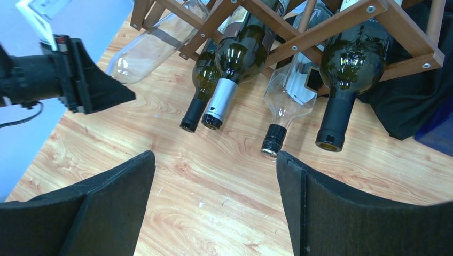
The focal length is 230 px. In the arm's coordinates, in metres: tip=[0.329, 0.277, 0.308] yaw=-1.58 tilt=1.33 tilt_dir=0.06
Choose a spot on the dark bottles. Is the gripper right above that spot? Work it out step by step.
Dark bottles: at (248, 50)
Going straight down, the gripper lands at: (266, 208)
Offset right in the image ≈ 0.011 m (measured parallel to the ground, though from here the point appears left of the landing spot)
Offset up in the image ≈ 0.184 m
Image right, in the arm's axes = (cos(yaw), sin(yaw)) = (cos(-1.58), sin(-1.58)) = (-0.009, -1.000)
Image up, in the arm's axes = (-sin(yaw), cos(yaw)) = (1.000, -0.009)
Move = offset right * image right + offset up * image up = 0.011 * (-0.009, -1.000) + 0.184 * (1.000, -0.009) = (0.184, -0.013) m
Target = tip + move = (0.329, 0.277) + (0.184, -0.013) = (0.513, 0.264) m
Distance to move = sqrt(0.184^2 + (-0.013)^2) = 0.184 m
Lined up (within 0.02 m)? 0.184 >= 0.02, so no
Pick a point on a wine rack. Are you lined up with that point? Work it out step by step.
Wine rack: at (352, 16)
Going straight down, the gripper lands at: (266, 208)
Offset right in the image ≈ 0.129 m
Offset up in the image ≈ 0.159 m
Image right, in the arm's axes = (cos(yaw), sin(yaw)) = (cos(-1.58), sin(-1.58)) = (-0.009, -1.000)
Image up, in the arm's axes = (-sin(yaw), cos(yaw)) = (1.000, -0.009)
Move = offset right * image right + offset up * image up = 0.129 * (-0.009, -1.000) + 0.159 * (1.000, -0.009) = (0.158, -0.130) m
Target = tip + move = (0.329, 0.277) + (0.158, -0.130) = (0.487, 0.147) m
Distance to move = sqrt(0.158^2 + (-0.130)^2) = 0.205 m
Lined up (within 0.02 m)? 0.205 >= 0.02, so no
